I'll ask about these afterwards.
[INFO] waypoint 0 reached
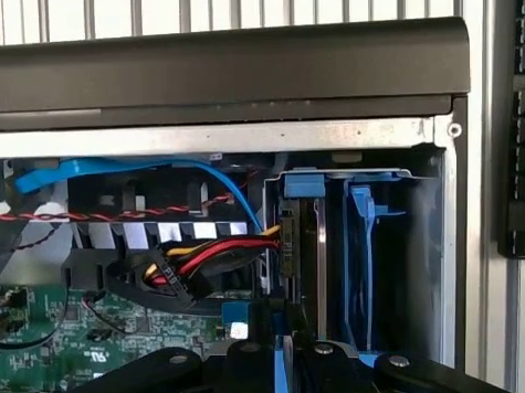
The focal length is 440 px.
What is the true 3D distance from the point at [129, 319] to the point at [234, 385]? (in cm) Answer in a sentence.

Taking depth into account, the point at [129, 319] and the point at [234, 385] are 27.1cm apart.

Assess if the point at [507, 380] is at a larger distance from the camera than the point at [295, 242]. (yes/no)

Yes.

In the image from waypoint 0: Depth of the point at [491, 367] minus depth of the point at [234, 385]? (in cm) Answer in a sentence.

The extra depth of the point at [491, 367] over the point at [234, 385] is 24.6cm.

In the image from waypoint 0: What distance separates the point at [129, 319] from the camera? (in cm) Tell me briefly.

The camera is separated from the point at [129, 319] by 33.4cm.

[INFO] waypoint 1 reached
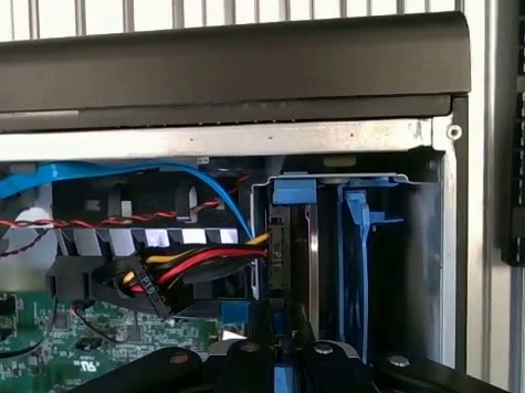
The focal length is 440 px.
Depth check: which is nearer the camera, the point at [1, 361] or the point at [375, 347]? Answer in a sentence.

Of the point at [1, 361] and the point at [375, 347], the lower depth value goes to the point at [375, 347].

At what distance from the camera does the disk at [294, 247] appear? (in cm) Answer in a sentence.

The distance from the camera to the disk at [294, 247] is 17.4cm.

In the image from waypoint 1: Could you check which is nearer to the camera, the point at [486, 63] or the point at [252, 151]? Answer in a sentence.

In the depth comparison of the point at [486, 63] and the point at [252, 151], the closer one is the point at [252, 151].

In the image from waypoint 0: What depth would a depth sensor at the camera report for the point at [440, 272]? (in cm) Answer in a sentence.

The distance between the lens and the point at [440, 272] is 16.8cm.

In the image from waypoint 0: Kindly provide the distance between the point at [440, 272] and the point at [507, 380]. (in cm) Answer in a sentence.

The straight-line distance between the point at [440, 272] and the point at [507, 380] is 23.1cm.

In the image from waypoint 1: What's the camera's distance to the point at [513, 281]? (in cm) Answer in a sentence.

As far as I can tell, the point at [513, 281] is 31.6cm from the camera.

